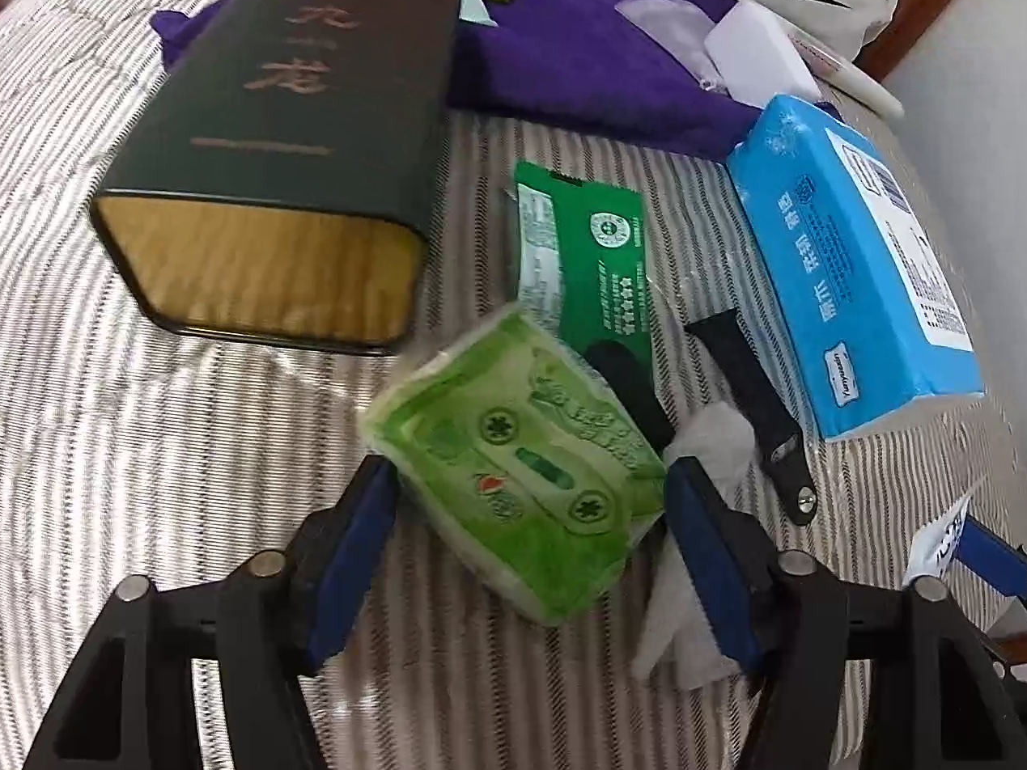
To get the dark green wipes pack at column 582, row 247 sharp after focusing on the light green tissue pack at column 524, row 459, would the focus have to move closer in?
no

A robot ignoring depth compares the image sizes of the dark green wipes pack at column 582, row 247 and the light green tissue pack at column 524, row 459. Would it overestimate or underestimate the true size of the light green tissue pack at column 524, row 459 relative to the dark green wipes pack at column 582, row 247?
overestimate

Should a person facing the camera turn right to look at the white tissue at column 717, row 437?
no

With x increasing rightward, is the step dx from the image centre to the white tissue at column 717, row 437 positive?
yes

